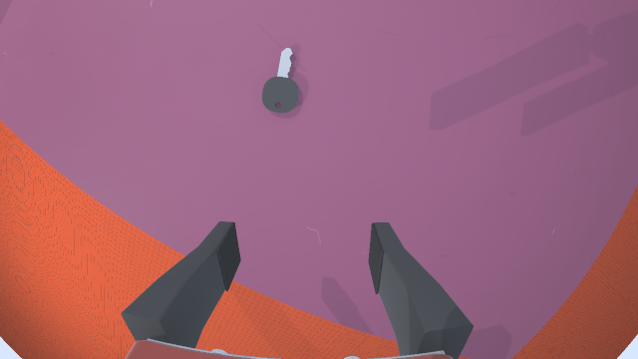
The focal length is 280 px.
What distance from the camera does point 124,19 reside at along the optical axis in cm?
15.4

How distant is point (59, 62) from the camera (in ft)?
0.528

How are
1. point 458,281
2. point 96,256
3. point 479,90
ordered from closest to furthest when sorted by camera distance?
point 479,90
point 458,281
point 96,256

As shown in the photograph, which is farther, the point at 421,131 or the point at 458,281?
the point at 458,281

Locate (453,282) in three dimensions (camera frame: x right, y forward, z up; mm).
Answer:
(118, 218, -90)

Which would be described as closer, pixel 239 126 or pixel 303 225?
pixel 239 126

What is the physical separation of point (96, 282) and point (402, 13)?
165.0cm

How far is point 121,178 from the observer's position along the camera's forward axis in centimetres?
19.3

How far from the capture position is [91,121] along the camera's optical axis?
0.585ft

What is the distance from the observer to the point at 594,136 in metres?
0.174

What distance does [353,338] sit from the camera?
1126 millimetres

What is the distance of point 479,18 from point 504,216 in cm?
15.4

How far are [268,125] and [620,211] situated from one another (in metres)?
0.397

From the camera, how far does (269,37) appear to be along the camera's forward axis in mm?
162

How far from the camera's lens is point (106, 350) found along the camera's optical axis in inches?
50.95

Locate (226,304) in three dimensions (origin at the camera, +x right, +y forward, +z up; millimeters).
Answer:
(-387, 1073, -521)

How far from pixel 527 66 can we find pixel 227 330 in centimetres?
136.5

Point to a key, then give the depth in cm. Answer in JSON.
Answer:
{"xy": [282, 87], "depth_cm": 16.9}
